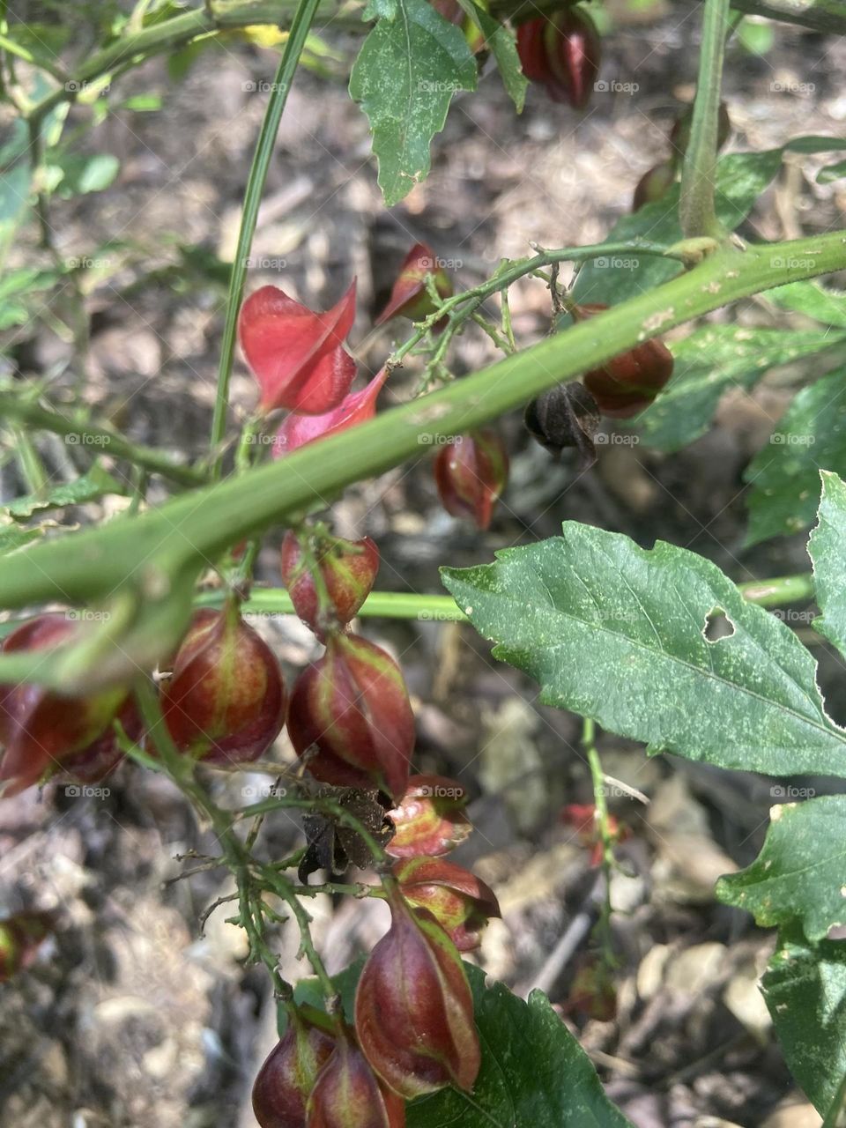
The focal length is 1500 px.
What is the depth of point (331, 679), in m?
0.187
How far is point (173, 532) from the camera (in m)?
0.150
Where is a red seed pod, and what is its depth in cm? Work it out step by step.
Location: (416, 1007)
Edge pixels: (394, 890), (430, 1091)
Size in pixels = √((430 - 394)² + (1091 - 890)²) = 204 px
Real size ≈ 2.7 cm
Depth = focal length · real size / size in pixels = 1500 · 2.7 / 204 = 19.9 cm
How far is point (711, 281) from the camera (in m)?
0.203
